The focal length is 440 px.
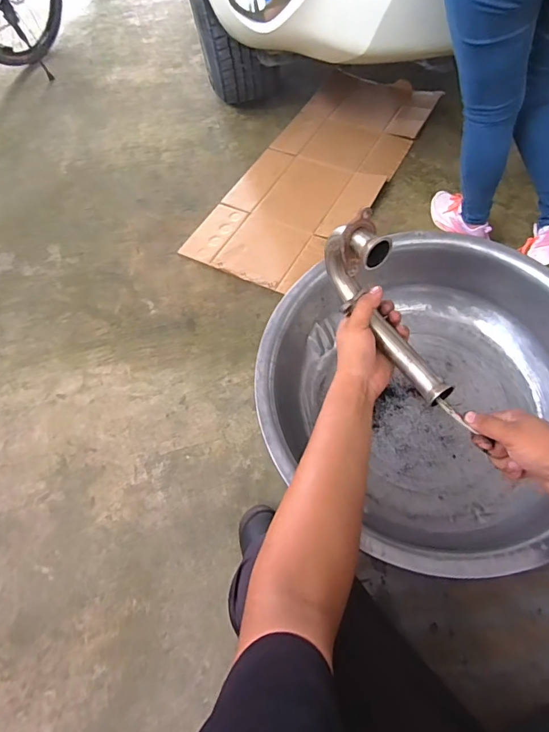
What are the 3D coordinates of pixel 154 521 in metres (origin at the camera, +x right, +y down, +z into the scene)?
(-0.264, 0.341, 1.092)

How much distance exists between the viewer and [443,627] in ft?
1.980

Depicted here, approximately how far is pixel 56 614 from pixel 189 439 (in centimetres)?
42.4

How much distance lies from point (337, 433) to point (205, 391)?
29.96 inches

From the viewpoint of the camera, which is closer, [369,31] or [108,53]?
[369,31]

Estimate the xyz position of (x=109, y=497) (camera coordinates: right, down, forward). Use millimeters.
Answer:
(-375, 295, 1129)

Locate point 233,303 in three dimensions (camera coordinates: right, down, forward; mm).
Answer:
(-118, -200, 1344)

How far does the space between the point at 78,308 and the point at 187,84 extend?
116.9 centimetres

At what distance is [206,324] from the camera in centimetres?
131.2

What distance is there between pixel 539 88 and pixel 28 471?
5.109ft

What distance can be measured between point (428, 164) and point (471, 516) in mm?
1334

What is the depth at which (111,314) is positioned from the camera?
1383mm

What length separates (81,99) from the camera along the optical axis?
191.8 centimetres

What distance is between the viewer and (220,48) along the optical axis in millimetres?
1372

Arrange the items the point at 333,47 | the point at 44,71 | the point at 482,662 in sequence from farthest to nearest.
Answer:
the point at 44,71
the point at 333,47
the point at 482,662

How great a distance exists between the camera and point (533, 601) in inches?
23.38

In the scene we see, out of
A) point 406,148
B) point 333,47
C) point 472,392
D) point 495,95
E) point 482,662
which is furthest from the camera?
point 406,148

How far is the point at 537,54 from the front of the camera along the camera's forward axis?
837mm

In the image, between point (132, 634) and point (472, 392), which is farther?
point (132, 634)

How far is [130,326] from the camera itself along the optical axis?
1350 mm

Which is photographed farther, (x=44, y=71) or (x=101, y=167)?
(x=44, y=71)

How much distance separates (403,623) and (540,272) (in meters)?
0.546

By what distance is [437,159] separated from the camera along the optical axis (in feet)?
4.938
